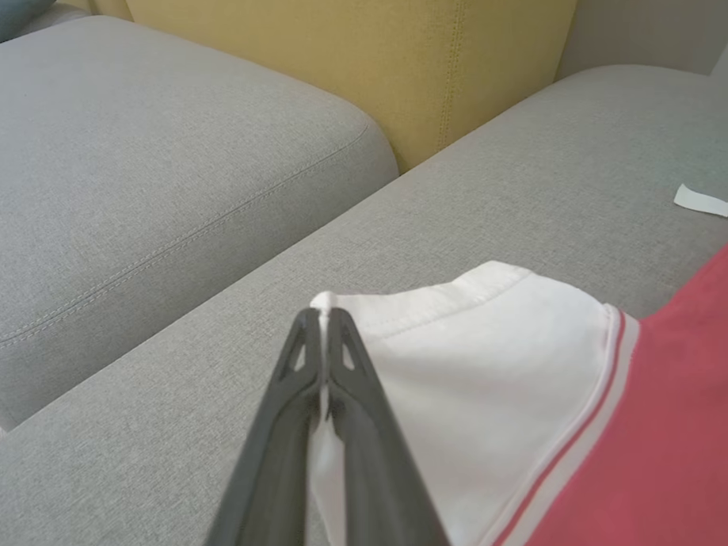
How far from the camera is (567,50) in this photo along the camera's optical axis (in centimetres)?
65.9

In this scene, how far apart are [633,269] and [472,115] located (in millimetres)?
358

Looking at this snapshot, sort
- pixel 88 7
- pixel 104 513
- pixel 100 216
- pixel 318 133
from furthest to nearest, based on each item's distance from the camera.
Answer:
pixel 88 7
pixel 318 133
pixel 100 216
pixel 104 513

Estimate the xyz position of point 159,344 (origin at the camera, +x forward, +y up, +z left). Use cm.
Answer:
(26.1, -5.1, 14.6)

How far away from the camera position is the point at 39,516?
17.3 centimetres

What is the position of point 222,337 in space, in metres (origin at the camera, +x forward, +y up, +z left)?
(0.249, -0.043, 0.094)

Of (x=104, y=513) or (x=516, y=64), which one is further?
(x=516, y=64)

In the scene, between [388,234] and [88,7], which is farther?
[88,7]

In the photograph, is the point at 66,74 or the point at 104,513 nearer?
the point at 104,513

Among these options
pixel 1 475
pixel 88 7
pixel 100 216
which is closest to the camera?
pixel 1 475

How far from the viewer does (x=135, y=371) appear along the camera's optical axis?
244 mm

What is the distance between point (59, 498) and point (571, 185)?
40.2cm

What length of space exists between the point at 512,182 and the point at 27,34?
1.38m

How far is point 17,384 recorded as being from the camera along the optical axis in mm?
307

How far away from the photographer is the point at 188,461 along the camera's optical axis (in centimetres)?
18.8

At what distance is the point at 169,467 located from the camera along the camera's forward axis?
0.19m

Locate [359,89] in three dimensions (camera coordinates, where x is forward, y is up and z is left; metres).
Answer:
(0.578, 0.269, 0.008)

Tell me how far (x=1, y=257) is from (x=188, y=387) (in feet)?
0.93

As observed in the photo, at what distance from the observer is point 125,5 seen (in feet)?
3.45

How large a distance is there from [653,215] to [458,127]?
31.1 cm

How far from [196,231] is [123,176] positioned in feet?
0.37

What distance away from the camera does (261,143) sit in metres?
0.45

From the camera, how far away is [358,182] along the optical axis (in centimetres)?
50.1
